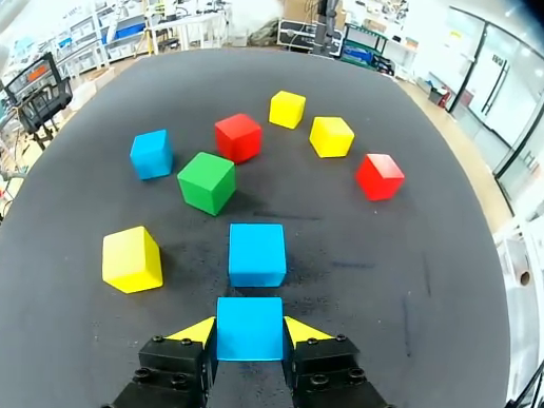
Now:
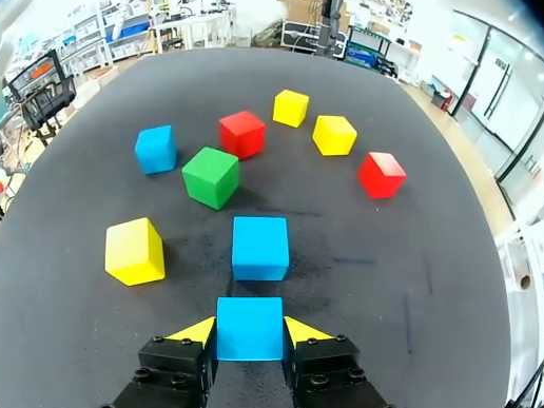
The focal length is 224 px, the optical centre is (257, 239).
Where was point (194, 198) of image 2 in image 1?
[190, 204]
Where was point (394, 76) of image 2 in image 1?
[391, 73]
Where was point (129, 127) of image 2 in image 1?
[125, 130]
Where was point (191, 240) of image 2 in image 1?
[188, 247]
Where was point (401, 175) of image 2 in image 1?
[399, 177]
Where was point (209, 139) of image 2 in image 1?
[205, 143]
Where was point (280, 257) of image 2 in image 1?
[277, 264]
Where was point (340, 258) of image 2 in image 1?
[338, 262]
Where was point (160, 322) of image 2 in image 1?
[159, 328]
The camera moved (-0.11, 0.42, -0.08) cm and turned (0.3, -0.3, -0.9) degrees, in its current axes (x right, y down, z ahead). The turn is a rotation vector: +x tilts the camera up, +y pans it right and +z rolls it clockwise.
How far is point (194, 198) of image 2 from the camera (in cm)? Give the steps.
Same point in image 1: (190, 204)
Lens distortion: small
With the camera's turn undone = (190, 204) rotated by (-0.3, 0.3, 0.9) degrees = (192, 204)
Disparity in y = 204 - 198 = 6 px, too small to triangulate
Estimated depth: about 16.7 cm
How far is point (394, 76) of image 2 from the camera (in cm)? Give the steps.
Same point in image 1: (391, 73)
Lens distortion: too large to triangulate
Estimated depth: about 275.1 cm
